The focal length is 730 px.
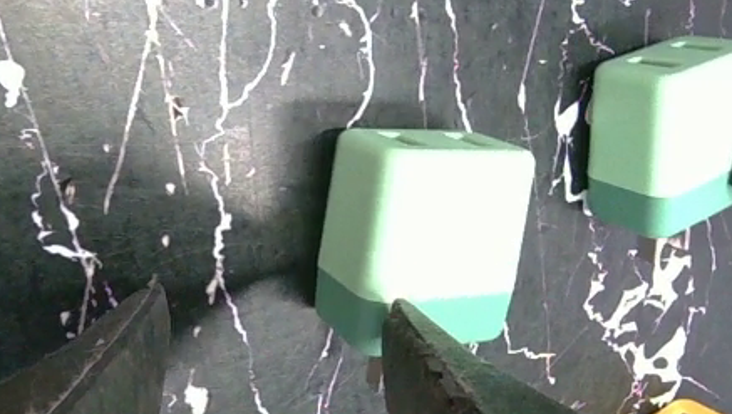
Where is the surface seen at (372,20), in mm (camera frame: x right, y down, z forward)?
(1, -41, 164)

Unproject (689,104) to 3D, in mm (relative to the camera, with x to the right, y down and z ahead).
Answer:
(81, -26, 194)

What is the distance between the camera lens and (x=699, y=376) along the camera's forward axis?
0.29 metres

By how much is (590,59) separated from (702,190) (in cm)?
4.6

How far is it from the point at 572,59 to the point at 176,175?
115 millimetres

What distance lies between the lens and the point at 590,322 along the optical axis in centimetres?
24.0

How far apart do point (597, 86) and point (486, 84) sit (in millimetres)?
38

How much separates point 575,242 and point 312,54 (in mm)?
109

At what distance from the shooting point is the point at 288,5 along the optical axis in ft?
0.49

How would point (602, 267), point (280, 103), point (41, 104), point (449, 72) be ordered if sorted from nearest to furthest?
1. point (41, 104)
2. point (280, 103)
3. point (449, 72)
4. point (602, 267)

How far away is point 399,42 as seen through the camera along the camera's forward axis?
0.17 metres

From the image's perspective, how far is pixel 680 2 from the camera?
222 mm

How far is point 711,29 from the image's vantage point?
0.768 feet

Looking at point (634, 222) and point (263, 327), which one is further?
point (634, 222)

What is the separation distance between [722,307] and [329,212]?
18.7 centimetres

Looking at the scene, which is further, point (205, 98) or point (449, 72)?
point (449, 72)

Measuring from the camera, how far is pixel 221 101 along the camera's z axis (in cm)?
14.8

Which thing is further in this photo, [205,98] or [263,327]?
[263,327]

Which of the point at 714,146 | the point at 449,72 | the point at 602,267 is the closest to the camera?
the point at 449,72

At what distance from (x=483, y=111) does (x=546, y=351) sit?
3.32 inches

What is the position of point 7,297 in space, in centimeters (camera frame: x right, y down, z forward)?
(-6.9, 1.7, 13.2)

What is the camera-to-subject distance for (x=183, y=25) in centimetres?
13.9

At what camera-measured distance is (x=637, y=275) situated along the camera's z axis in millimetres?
247
